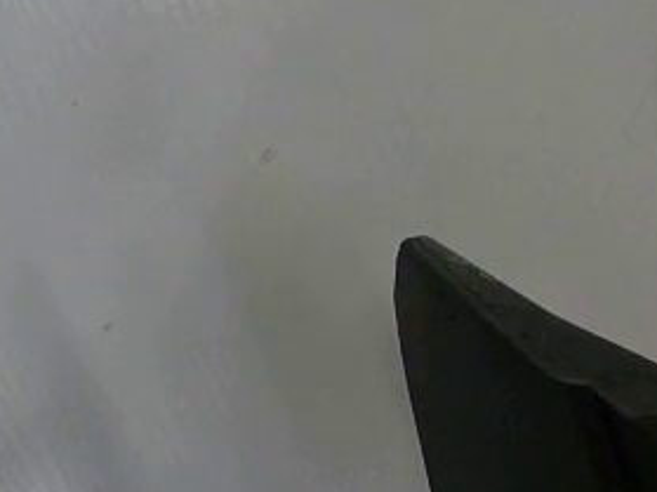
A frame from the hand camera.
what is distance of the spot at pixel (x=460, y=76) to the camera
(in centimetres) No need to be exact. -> 24 centimetres.
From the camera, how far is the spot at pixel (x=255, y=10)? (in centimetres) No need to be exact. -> 23 centimetres.
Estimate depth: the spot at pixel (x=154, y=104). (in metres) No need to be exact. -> 0.23 metres.
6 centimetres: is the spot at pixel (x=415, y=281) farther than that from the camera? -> Yes.
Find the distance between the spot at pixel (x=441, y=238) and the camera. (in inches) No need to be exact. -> 10 inches.
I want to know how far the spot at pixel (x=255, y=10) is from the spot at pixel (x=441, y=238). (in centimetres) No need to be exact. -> 8 centimetres.
